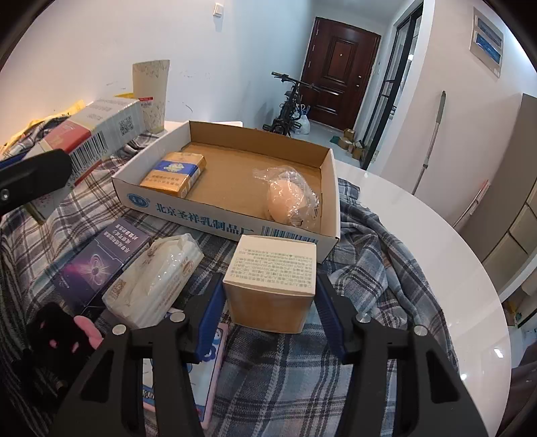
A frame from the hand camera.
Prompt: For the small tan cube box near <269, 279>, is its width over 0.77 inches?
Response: Yes.

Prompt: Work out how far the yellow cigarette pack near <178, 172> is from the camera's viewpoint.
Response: ~9 inches.

